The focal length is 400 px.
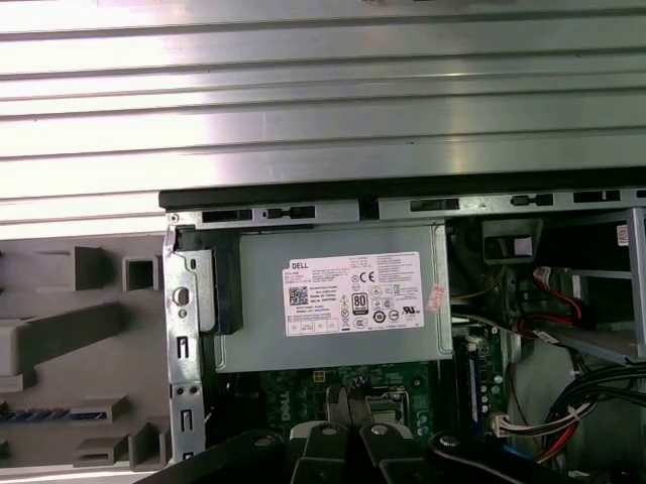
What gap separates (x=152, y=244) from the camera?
37.4 cm

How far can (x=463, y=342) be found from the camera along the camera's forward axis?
14.06 inches

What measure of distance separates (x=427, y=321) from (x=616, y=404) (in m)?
0.301

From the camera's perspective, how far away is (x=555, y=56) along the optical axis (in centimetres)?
39.4

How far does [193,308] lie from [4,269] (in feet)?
0.925

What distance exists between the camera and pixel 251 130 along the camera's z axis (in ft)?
1.258

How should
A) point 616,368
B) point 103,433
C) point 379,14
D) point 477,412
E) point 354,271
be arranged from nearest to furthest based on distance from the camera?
point 354,271 → point 616,368 → point 477,412 → point 103,433 → point 379,14

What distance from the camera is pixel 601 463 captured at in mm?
381

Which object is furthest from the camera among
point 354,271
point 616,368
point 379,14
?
point 379,14

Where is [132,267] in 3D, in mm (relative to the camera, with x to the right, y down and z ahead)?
(-162, 18, 338)

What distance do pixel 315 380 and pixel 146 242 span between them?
0.202m

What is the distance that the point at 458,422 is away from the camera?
0.356 meters

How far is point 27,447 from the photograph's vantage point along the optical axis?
14.30 inches

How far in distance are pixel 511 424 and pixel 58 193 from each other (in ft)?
1.517

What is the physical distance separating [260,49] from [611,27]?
1.148 feet

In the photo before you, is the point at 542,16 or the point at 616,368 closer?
the point at 616,368

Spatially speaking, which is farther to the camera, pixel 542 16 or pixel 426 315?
pixel 542 16

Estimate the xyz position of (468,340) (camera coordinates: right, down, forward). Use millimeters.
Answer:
(131, 85, 358)

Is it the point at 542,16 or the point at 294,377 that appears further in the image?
the point at 542,16

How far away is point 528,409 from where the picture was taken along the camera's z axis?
374 mm

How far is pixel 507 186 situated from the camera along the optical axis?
0.215 metres

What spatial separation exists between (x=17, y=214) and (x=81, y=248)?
97 millimetres

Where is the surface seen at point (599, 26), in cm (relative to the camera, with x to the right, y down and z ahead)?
(27.6, -22.0, 39.5)
